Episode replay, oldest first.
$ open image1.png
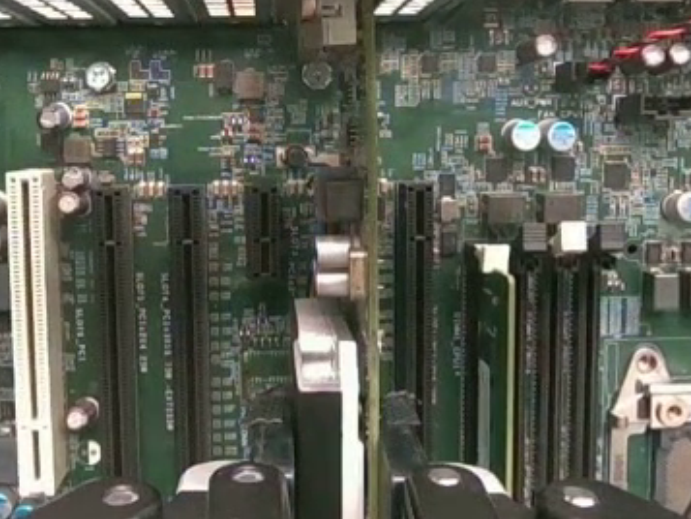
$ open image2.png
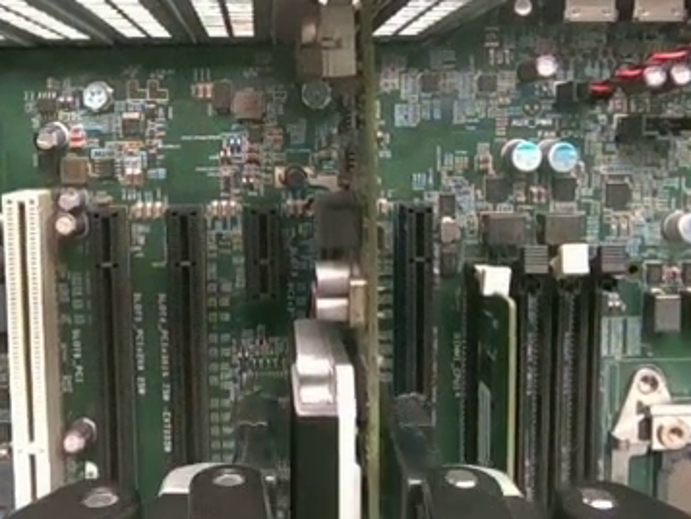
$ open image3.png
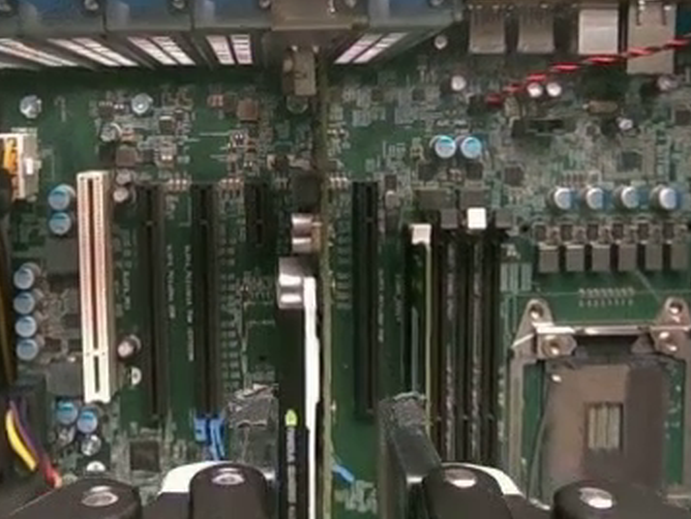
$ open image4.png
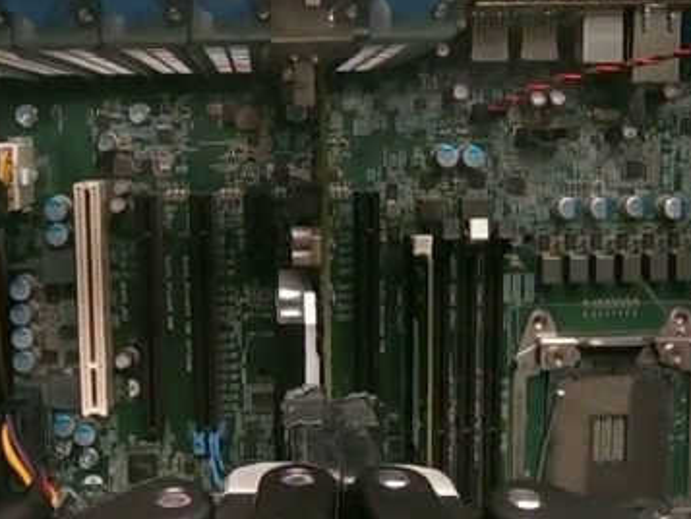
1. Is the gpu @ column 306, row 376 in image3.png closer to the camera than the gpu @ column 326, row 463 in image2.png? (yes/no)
no
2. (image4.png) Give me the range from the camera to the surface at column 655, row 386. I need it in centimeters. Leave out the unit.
31.2
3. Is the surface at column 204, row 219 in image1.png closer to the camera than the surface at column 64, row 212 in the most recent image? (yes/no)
yes
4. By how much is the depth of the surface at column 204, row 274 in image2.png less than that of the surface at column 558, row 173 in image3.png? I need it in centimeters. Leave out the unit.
9.4
